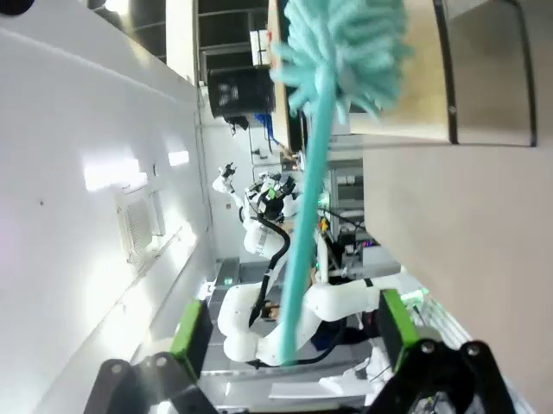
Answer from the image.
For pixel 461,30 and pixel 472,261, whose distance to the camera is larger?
pixel 472,261
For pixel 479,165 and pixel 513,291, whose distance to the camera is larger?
pixel 479,165
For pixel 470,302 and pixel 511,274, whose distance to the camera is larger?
pixel 470,302
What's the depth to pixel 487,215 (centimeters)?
approximately 47.1 cm
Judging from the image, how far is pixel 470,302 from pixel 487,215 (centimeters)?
approximately 19.0 cm
